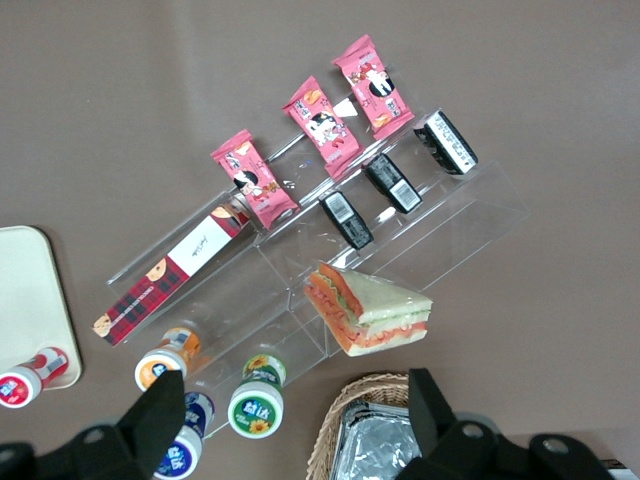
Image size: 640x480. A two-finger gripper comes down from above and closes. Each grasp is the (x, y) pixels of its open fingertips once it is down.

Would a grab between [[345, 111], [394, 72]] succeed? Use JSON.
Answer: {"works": true}

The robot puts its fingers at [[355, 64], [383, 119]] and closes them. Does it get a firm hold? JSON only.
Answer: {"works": false, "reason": "too_narrow"}

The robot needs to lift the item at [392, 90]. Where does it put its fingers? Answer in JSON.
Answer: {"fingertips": [[347, 106], [392, 77]]}

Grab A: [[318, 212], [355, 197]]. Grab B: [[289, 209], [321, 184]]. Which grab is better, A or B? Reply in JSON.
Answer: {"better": "A", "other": "slips"}

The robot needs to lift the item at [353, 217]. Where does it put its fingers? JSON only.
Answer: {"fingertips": [[318, 229], [365, 196]]}

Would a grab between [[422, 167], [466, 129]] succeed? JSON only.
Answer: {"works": true}

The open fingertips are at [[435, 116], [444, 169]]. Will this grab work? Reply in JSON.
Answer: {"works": false, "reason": "too_narrow"}

